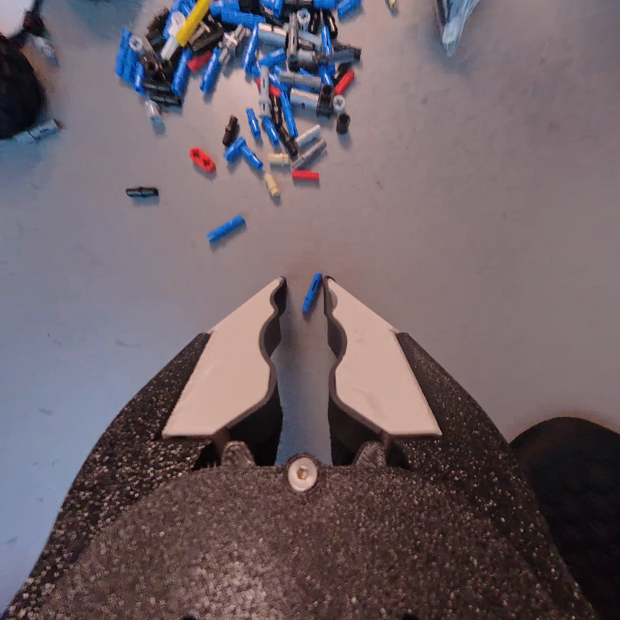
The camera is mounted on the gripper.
viewer distance to the spot at pixel x=338, y=263 = 16 centimeters.
the spot at pixel x=419, y=62 range from camera = 15 centimeters.
depth to the spot at pixel x=526, y=173 = 15 centimeters.
distance camera to the spot at pixel x=294, y=401 = 16 centimeters.
Euclidean the spot at pixel x=419, y=62–the spot at pixel x=187, y=73 = 14 centimeters.
the spot at pixel x=118, y=348 camera distance = 16 centimeters.
